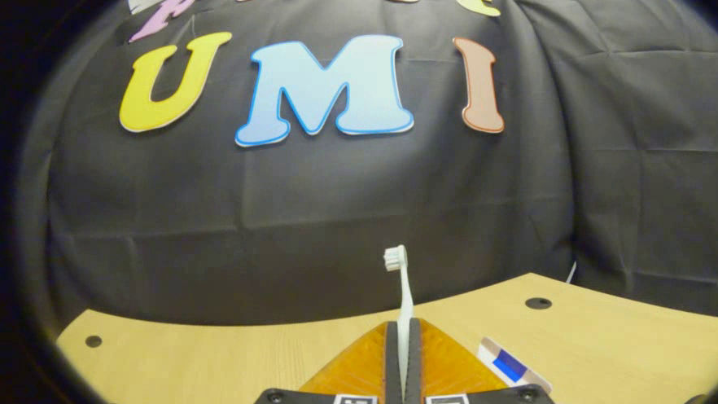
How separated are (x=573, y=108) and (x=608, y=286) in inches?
30.44

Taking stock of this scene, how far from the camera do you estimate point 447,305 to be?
48.2 centimetres

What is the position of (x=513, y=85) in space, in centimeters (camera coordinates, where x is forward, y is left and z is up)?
(68.9, -50.1, 46.4)

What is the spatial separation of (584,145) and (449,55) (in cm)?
59.7

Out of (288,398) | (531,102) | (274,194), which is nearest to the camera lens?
(288,398)

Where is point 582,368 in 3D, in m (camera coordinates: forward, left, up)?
(0.172, -0.280, -0.251)

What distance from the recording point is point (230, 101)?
1.803ft

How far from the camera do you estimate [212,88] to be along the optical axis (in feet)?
1.778

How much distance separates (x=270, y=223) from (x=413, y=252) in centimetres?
33.9

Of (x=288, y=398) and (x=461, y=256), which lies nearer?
(x=288, y=398)

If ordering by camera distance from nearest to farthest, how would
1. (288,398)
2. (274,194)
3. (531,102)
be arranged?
(288,398)
(274,194)
(531,102)

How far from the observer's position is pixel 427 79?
619mm

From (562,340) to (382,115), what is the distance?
0.654m

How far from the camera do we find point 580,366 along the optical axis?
0.179 m

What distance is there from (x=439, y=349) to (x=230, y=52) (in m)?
0.831

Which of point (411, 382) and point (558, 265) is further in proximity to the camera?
point (558, 265)

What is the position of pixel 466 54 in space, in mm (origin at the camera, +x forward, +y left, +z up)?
(644, -312, 538)

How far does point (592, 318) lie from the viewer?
28.3 cm

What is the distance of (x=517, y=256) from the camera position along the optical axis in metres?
0.668

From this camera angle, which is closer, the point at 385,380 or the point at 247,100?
the point at 385,380

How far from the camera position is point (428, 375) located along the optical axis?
6.7 cm

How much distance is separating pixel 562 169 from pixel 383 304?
795 mm

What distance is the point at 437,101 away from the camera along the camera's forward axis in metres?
0.621
